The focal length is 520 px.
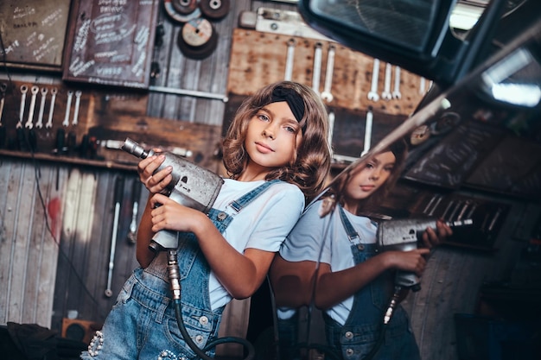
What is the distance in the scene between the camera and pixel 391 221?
0.67 metres

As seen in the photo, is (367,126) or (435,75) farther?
(367,126)

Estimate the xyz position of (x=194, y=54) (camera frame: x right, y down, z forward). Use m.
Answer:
(-0.56, -0.91, 3.81)

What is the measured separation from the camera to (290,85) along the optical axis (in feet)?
5.11

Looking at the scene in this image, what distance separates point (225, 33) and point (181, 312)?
301cm

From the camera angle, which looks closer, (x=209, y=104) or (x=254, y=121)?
(x=254, y=121)

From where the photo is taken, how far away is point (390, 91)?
12.4ft

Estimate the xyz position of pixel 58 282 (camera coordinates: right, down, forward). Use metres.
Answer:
(-1.53, 0.74, 3.79)

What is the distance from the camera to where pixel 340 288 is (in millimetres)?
718

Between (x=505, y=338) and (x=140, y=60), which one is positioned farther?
(x=140, y=60)

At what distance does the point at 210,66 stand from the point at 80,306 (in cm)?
197

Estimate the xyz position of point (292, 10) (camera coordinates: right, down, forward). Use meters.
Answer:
(0.16, -1.23, 3.82)

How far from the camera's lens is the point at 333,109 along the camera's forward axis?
3678 mm

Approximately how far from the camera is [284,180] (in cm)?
147

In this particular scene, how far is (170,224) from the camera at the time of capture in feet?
3.94

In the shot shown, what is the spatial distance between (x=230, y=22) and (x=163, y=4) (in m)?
0.50

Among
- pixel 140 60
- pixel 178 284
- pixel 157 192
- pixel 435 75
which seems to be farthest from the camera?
pixel 140 60

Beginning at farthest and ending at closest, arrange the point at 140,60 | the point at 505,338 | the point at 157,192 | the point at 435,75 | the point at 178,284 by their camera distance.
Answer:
the point at 140,60 → the point at 157,192 → the point at 178,284 → the point at 435,75 → the point at 505,338

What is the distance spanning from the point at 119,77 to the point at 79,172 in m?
0.75

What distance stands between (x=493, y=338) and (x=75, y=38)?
12.3 ft

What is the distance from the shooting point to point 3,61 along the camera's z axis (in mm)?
3807

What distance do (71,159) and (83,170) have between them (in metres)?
0.21

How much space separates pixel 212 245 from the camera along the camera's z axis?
118 cm
